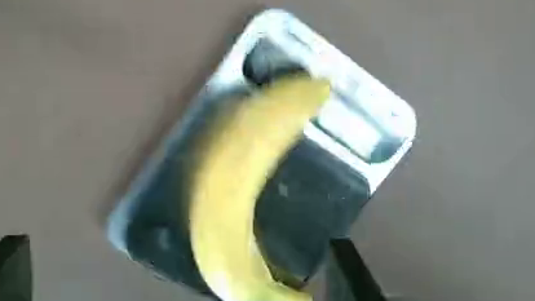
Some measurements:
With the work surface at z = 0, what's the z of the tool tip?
To bring its tips level with the work surface, the hand must descend 20.3 cm.

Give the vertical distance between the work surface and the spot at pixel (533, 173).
The spot at pixel (533, 173) is 0.0 cm above the work surface.

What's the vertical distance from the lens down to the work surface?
The camera is 34.5 cm above the work surface.

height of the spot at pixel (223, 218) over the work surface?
Relative to the work surface, the height of the spot at pixel (223, 218) is 4.6 cm.

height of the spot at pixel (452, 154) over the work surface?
Measured up from the work surface, the spot at pixel (452, 154) is at 0.0 cm.

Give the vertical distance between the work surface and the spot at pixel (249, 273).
The spot at pixel (249, 273) is 5.2 cm above the work surface.

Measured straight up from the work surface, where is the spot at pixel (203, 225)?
The spot at pixel (203, 225) is 4.2 cm above the work surface.

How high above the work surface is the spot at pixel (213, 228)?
The spot at pixel (213, 228) is 4.6 cm above the work surface.

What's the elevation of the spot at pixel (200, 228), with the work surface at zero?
Measured up from the work surface, the spot at pixel (200, 228) is at 4.1 cm.

